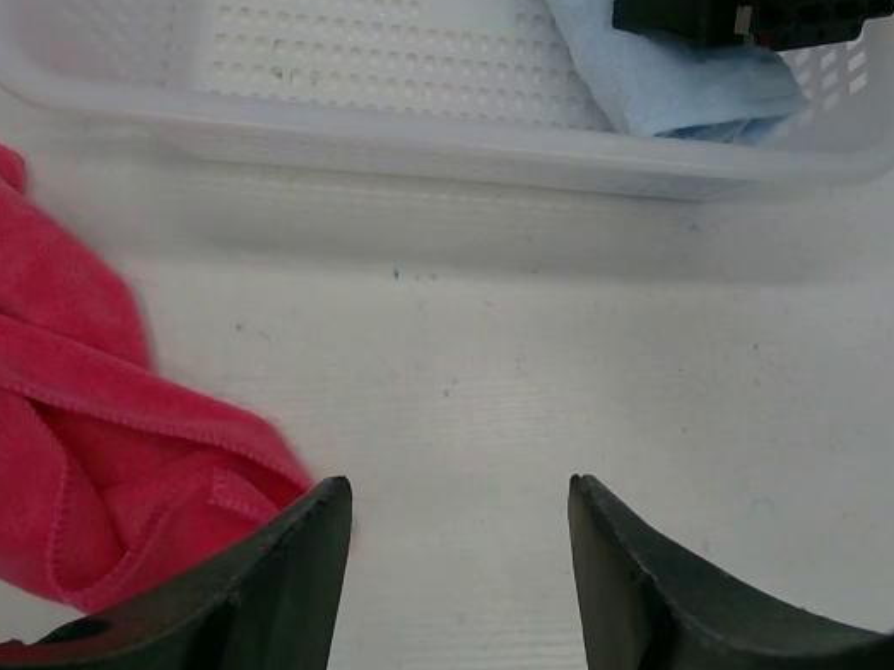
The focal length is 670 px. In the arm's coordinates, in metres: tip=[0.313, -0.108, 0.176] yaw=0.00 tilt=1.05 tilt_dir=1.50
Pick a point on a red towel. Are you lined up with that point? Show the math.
Red towel: at (94, 479)
Spot straight below the gripper: (434, 497)
Offset right in the image ~ -0.138 m
Offset up in the image ~ 0.006 m
Image right, in the arm's axes = (cos(yaw), sin(yaw)) = (cos(0.00), sin(0.00)) = (1.000, 0.000)
Image up, in the arm's axes = (-sin(yaw), cos(yaw)) = (0.000, 1.000)
Move = offset right * image right + offset up * image up = -0.138 * (1.000, 0.000) + 0.006 * (0.000, 1.000) = (-0.138, 0.006) m
Target = tip + move = (0.313, -0.108) + (-0.138, 0.006) = (0.175, -0.102) m
Distance to move = sqrt((-0.138)**2 + 0.006**2) = 0.138 m
Lined up (within 0.02 m)? 0.138 >= 0.02, so no
